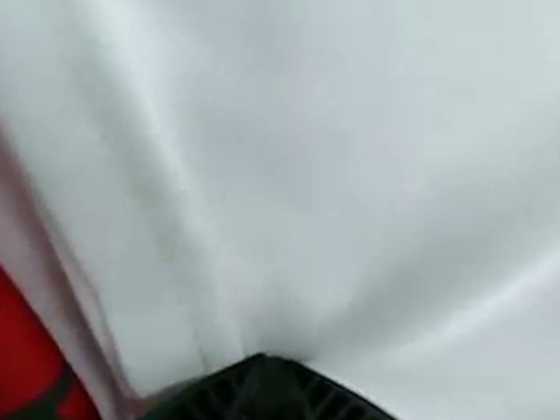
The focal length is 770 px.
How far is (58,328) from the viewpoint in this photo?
12.3 centimetres

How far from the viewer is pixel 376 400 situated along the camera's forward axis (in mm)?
140

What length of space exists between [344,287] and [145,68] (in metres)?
0.047

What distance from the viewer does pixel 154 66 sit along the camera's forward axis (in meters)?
0.103

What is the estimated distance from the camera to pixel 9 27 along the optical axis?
0.319ft

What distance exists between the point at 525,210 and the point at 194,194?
0.053 m

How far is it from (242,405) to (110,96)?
0.158 ft

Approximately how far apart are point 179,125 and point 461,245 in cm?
5.0

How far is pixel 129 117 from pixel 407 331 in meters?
0.061

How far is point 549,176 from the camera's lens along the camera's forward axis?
0.392 feet

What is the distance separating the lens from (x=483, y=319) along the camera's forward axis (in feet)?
0.442

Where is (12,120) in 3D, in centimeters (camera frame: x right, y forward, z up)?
(-3.5, 10.3, 1.2)

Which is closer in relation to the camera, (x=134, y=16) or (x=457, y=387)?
(x=134, y=16)

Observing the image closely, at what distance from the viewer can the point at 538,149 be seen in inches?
4.59

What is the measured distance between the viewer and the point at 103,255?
115 millimetres

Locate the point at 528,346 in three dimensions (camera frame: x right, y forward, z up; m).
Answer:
(0.046, 0.140, -0.025)

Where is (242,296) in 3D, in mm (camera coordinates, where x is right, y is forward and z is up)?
(-6, 123, -14)

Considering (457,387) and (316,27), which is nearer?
(316,27)

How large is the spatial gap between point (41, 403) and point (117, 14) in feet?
0.205

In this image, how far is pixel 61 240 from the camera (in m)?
0.114
